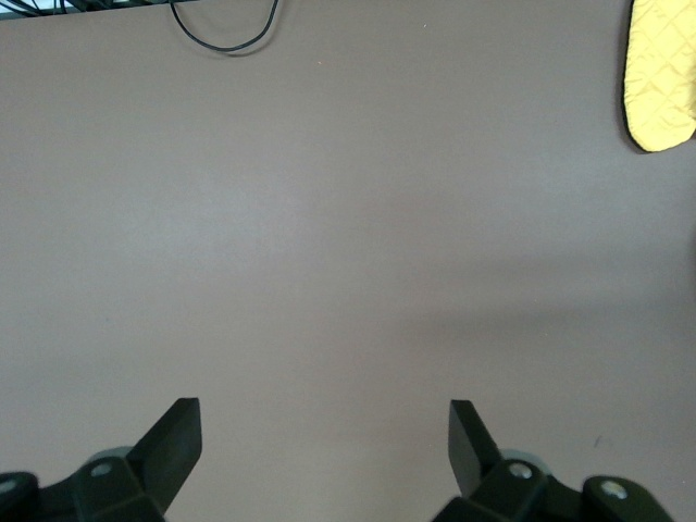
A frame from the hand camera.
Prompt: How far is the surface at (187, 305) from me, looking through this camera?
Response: 62.7 centimeters from the camera.

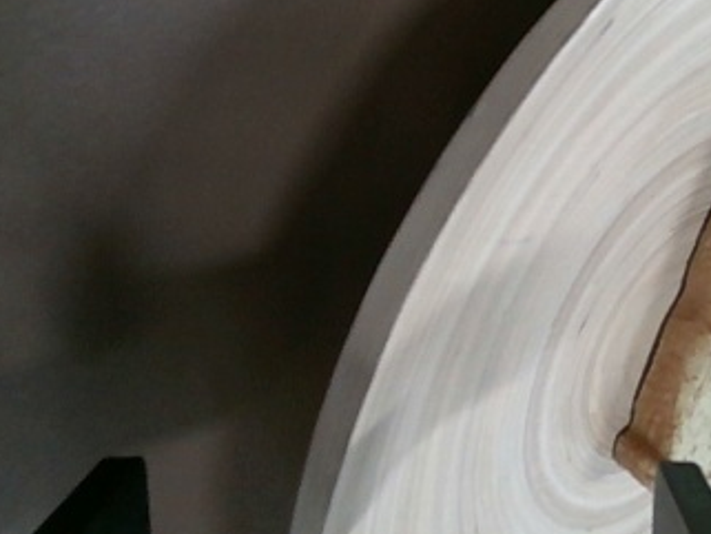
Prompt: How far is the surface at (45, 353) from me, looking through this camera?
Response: 15.8 centimeters from the camera.

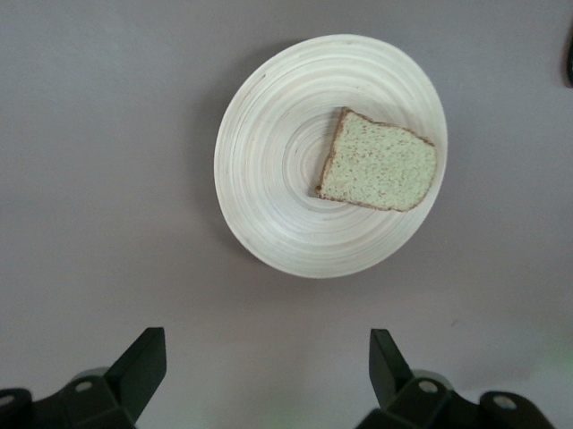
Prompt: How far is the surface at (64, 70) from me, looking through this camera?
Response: 36.5 centimeters from the camera.

